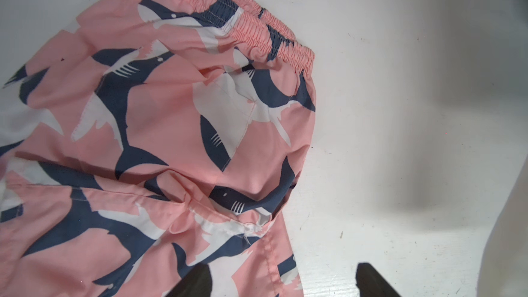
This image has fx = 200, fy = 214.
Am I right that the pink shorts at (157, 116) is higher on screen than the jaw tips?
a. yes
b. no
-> a. yes
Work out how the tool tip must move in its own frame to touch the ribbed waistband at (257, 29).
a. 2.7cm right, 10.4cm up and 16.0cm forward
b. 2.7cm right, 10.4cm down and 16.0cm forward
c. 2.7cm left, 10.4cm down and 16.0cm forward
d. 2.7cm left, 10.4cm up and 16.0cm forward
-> d. 2.7cm left, 10.4cm up and 16.0cm forward
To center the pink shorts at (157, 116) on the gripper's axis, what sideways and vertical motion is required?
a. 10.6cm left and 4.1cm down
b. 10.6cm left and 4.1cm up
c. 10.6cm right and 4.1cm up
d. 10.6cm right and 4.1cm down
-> b. 10.6cm left and 4.1cm up
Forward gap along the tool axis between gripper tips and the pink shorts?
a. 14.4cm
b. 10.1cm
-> b. 10.1cm
